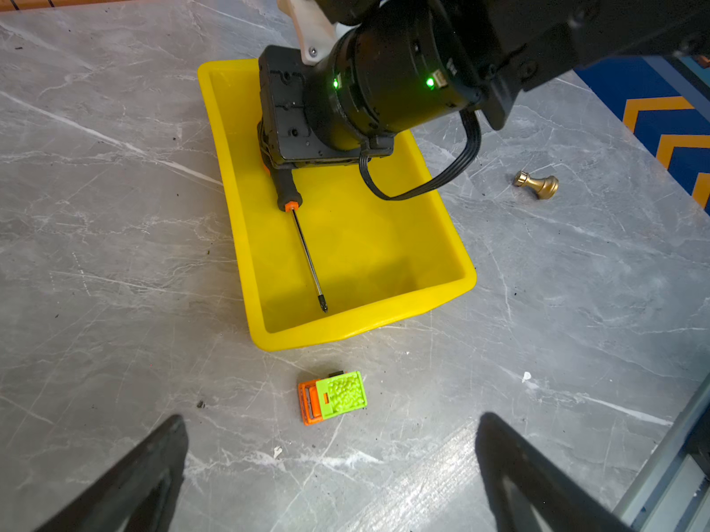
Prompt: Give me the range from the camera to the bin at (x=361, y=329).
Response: Its depth is about 205 millimeters.

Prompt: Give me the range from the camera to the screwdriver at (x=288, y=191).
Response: Its depth is about 285 millimeters.

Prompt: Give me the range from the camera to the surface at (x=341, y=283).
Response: Its depth is about 291 millimeters.

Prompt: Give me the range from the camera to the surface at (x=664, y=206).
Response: Its depth is about 484 millimeters.

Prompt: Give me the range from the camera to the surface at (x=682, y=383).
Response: Its depth is about 364 millimeters.

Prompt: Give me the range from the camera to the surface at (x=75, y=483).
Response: Its depth is about 190 millimeters.

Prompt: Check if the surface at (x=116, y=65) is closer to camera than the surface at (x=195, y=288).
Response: No.

